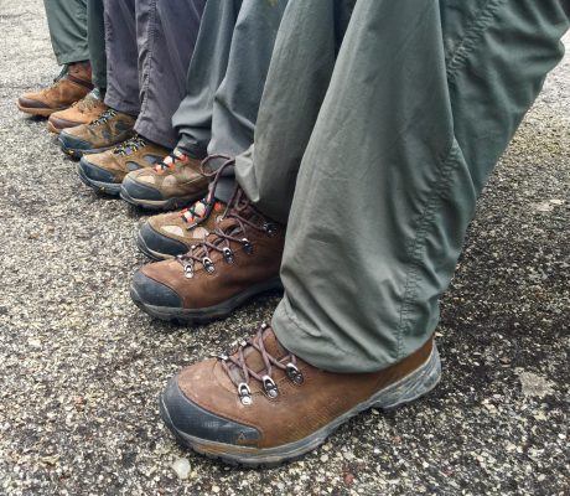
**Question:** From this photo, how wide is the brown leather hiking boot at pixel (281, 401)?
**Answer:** approximately 126 mm

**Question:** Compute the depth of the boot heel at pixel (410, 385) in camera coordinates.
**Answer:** approximately 907 mm

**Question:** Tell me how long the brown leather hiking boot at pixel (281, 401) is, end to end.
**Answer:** approximately 264 mm

